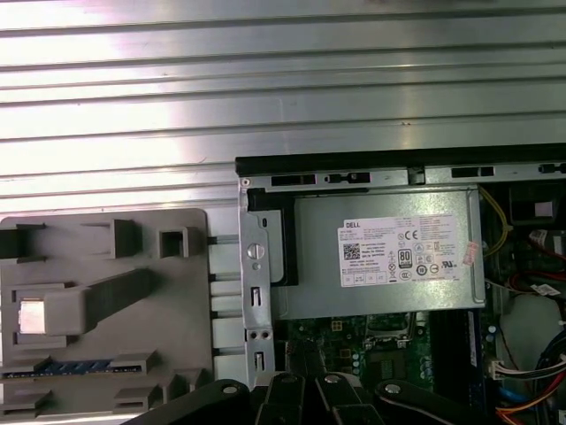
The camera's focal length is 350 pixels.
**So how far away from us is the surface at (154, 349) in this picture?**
36.7 centimeters

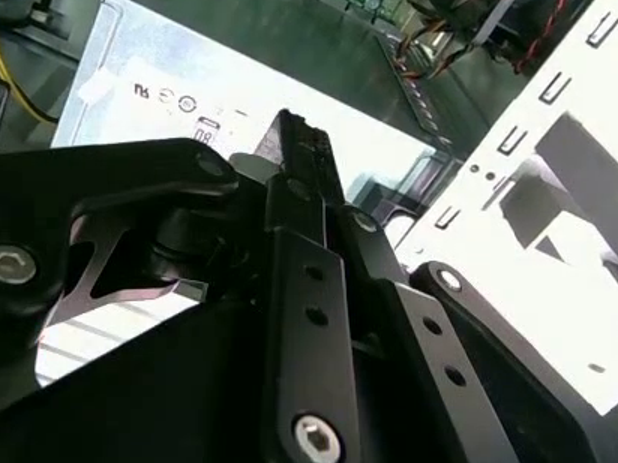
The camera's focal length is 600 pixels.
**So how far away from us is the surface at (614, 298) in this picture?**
50.0 centimeters

